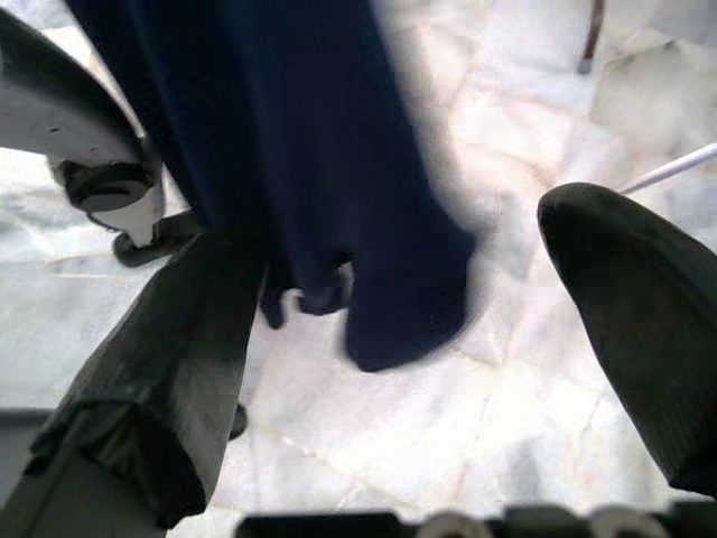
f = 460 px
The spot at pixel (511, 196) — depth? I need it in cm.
The spot at pixel (511, 196) sits about 89.8 centimeters away.
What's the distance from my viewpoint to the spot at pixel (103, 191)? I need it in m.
That's 0.436 meters.
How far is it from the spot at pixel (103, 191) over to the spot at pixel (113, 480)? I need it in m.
About 0.430 meters, straight-line.
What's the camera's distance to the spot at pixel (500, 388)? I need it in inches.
Maybe 31.2 inches.
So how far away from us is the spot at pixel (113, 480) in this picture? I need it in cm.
Looks like 7.3 centimeters.
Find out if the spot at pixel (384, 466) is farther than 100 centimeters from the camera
Nope.
